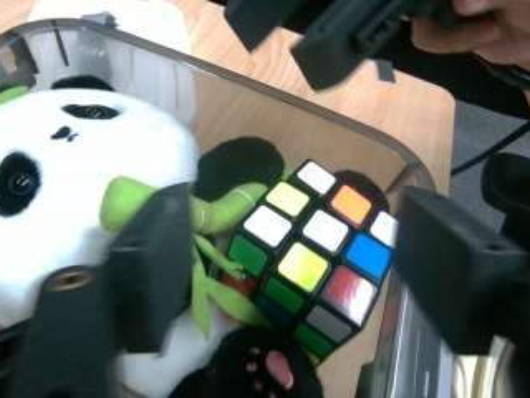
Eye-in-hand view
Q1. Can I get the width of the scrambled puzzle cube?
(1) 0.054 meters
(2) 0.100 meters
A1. (1) 0.054 meters

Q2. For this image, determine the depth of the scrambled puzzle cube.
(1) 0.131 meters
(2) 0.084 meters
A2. (1) 0.131 meters

